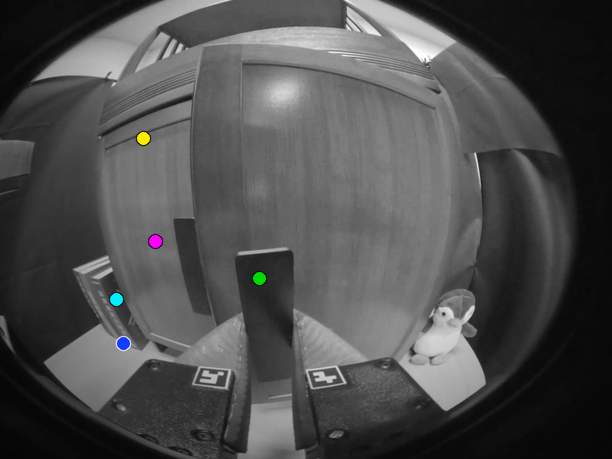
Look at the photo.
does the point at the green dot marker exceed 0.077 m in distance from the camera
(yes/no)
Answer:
Yes.
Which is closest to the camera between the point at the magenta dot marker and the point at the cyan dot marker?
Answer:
point at the magenta dot marker
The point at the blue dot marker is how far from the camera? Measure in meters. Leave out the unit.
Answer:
0.334
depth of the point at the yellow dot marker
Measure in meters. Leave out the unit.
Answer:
0.199
